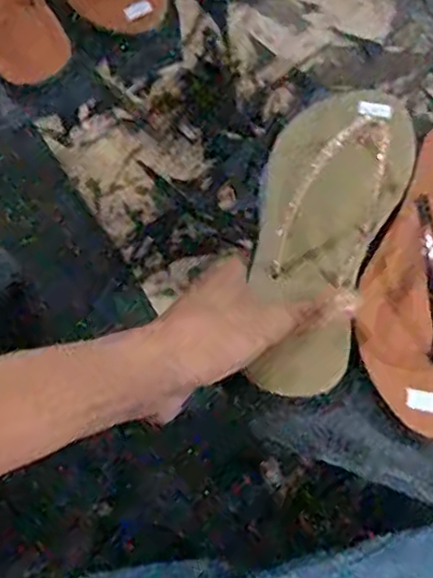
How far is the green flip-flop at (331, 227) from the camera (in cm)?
48.6
